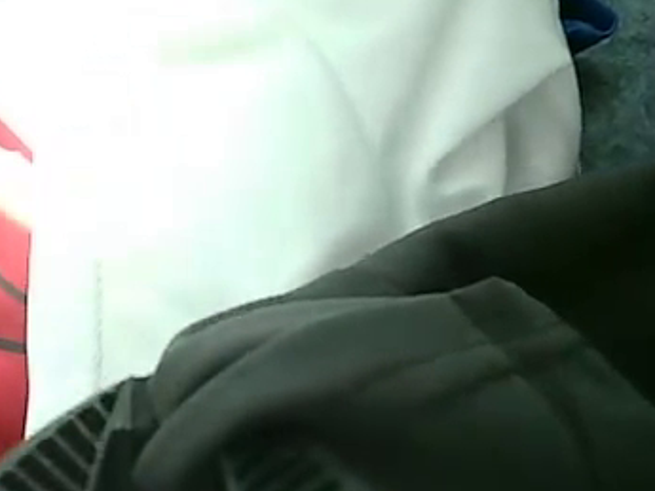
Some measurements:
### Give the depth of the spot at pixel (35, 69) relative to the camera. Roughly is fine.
About 20 centimetres.

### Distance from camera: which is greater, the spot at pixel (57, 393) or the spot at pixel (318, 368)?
The spot at pixel (57, 393).

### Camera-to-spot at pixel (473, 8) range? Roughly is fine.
About 19 centimetres.

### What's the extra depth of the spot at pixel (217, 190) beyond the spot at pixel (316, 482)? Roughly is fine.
About 8 centimetres.

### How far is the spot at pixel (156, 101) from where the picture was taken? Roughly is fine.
About 19 centimetres.

